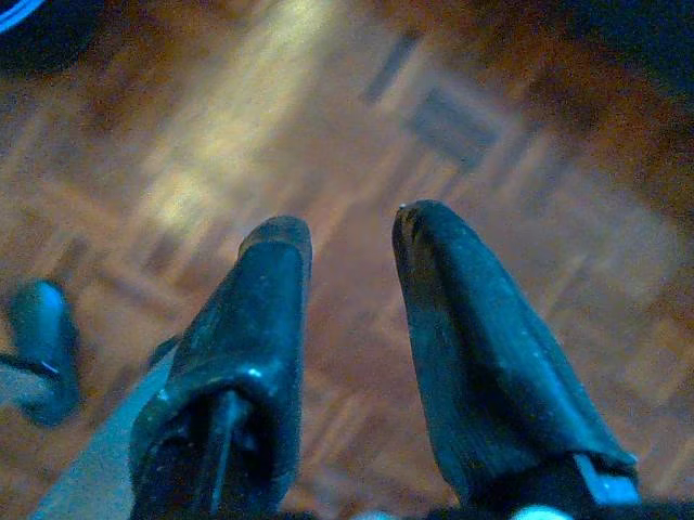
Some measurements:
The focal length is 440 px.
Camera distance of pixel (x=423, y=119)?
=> That's 636 millimeters.
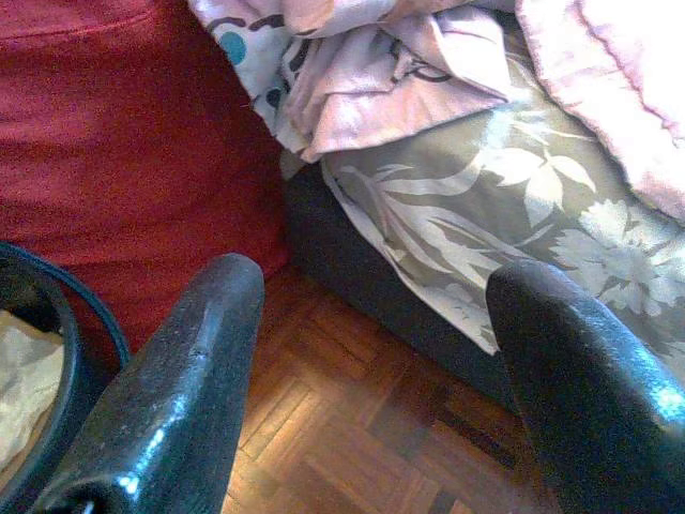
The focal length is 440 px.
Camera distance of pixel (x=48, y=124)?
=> That's 369 millimeters.
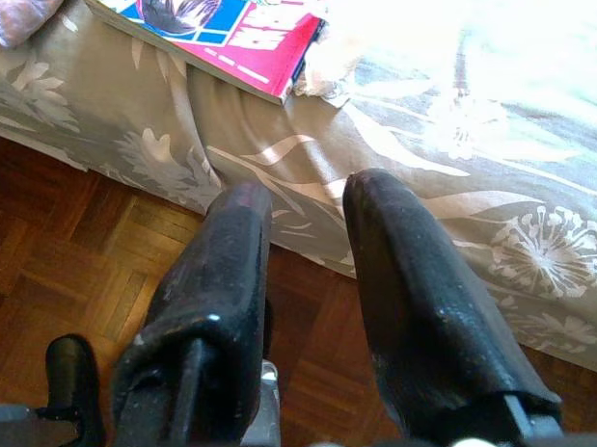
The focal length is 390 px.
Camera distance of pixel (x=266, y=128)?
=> That's 292 millimeters.
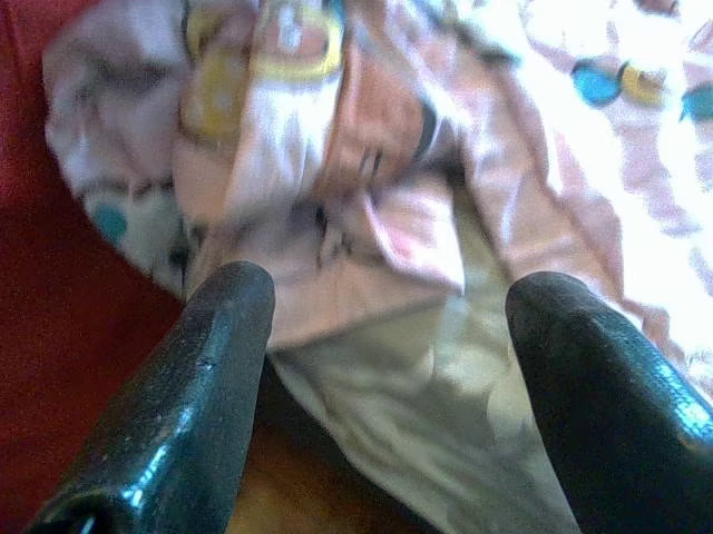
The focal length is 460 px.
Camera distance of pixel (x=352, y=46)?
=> That's 274 millimeters.
